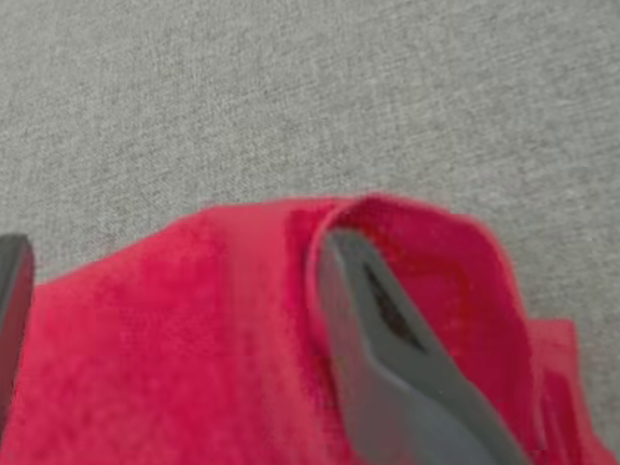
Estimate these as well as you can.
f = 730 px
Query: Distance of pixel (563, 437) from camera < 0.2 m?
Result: yep
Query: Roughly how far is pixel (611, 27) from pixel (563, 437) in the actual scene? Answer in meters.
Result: 0.082 m
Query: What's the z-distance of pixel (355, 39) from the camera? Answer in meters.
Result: 0.175 m
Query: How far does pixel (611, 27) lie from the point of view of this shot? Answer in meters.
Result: 0.152 m
